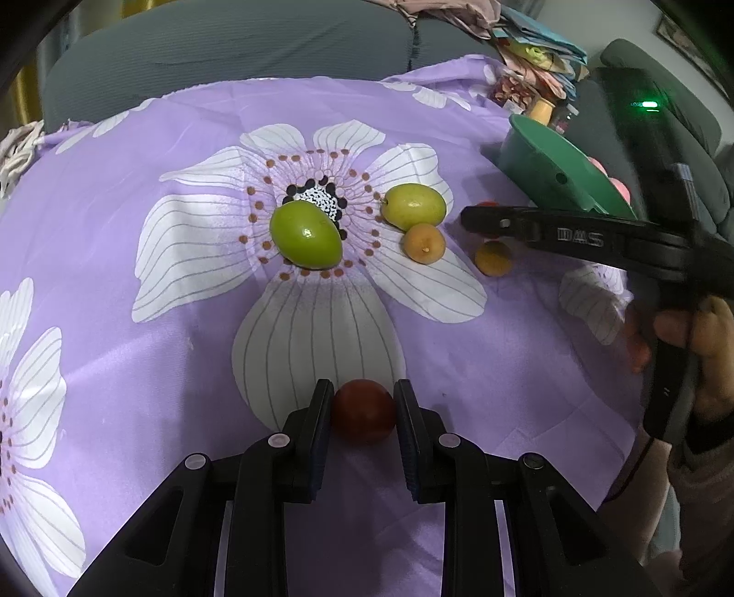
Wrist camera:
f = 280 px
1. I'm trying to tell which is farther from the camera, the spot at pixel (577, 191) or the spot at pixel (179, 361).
The spot at pixel (577, 191) is the more distant one.
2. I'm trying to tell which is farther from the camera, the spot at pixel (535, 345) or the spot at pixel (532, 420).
The spot at pixel (535, 345) is the more distant one.
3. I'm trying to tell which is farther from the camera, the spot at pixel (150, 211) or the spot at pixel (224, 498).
The spot at pixel (150, 211) is the more distant one.
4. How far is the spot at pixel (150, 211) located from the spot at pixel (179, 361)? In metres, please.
approx 0.100 m
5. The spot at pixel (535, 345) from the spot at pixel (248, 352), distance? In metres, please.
Roughly 0.170 m.
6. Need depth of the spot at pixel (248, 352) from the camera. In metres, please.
That's 0.113 m.
